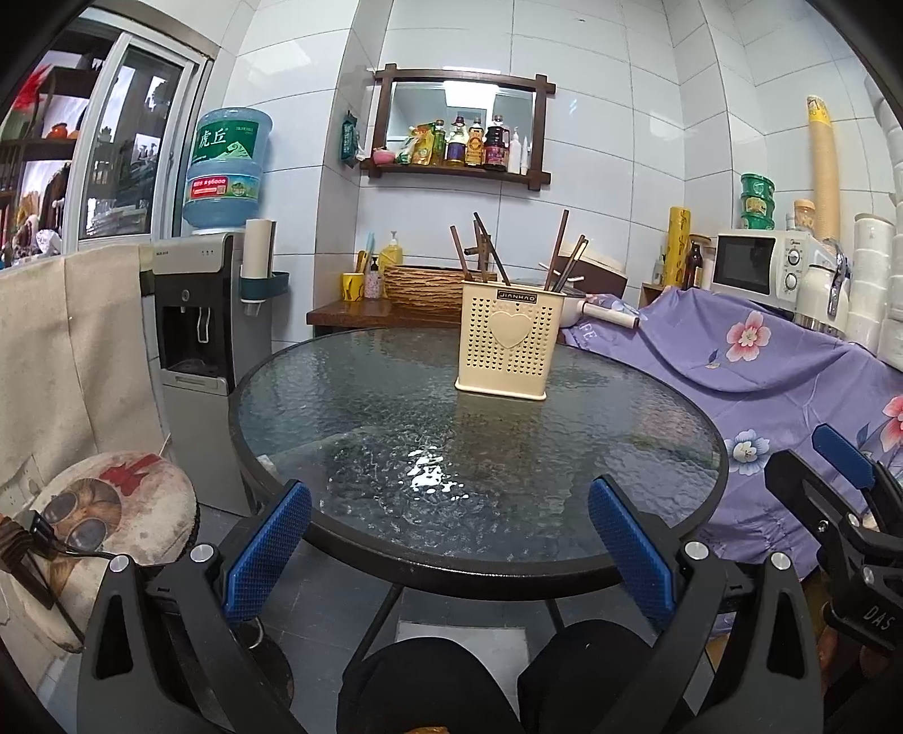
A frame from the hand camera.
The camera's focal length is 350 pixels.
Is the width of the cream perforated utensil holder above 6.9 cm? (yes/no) Yes.
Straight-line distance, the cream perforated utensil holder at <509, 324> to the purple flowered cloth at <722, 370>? 71.3 cm.
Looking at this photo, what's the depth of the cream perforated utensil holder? 45.8 cm.
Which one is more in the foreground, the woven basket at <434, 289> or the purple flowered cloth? The purple flowered cloth.
